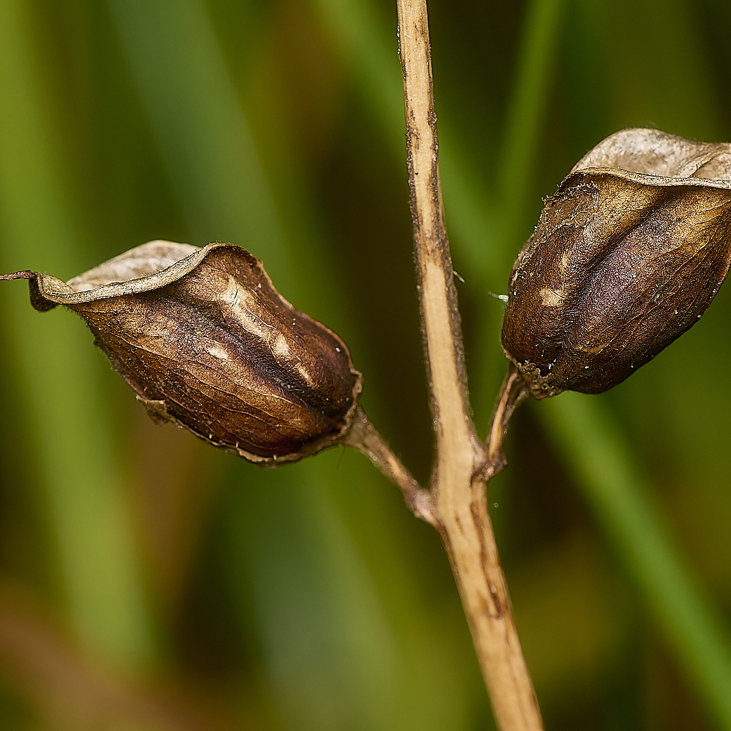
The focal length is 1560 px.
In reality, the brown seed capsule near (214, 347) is 6 mm wide.
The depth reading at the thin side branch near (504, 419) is 54 mm.
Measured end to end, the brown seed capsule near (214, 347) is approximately 13 mm.
